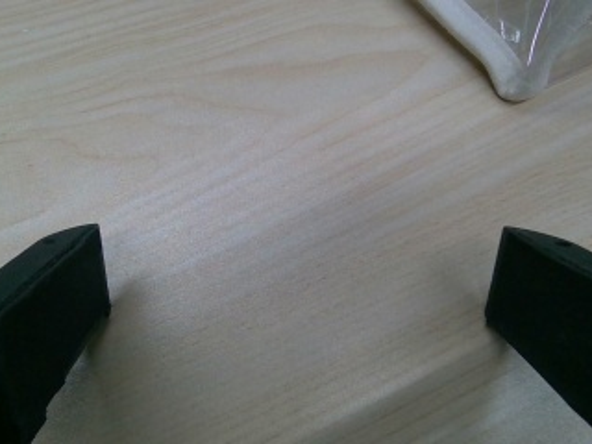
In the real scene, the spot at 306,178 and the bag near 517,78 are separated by 8 cm, point to point.
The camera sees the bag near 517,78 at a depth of 14 cm.
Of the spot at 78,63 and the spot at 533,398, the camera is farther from the spot at 78,63.
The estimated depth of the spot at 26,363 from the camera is 6 cm.
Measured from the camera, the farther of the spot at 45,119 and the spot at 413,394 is the spot at 45,119.
